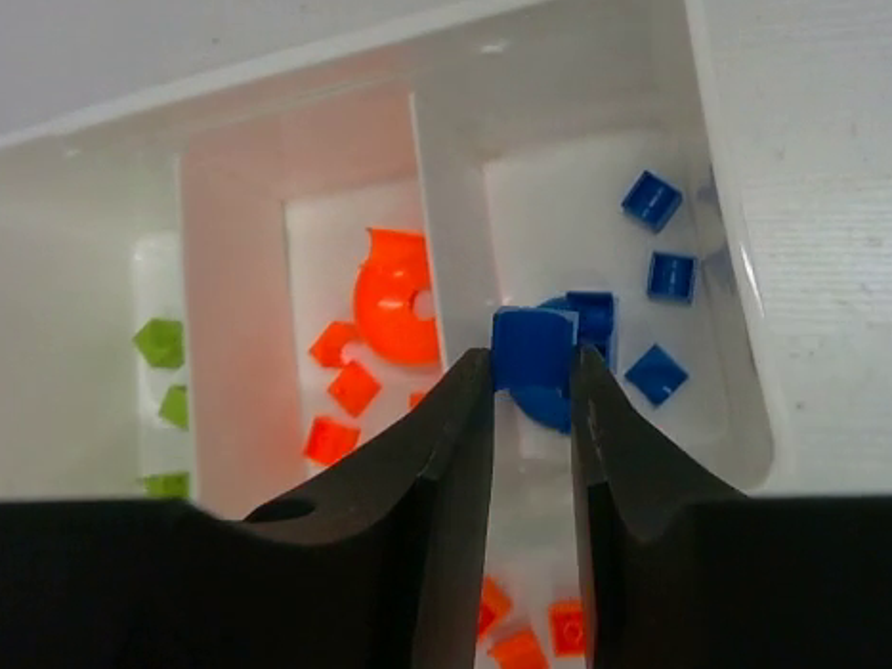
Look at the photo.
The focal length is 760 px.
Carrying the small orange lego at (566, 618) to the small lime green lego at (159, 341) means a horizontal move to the left in the frame.
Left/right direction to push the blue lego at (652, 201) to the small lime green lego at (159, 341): left.
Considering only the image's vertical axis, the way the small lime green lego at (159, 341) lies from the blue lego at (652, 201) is down.
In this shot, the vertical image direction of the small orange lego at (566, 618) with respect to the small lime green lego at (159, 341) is down.
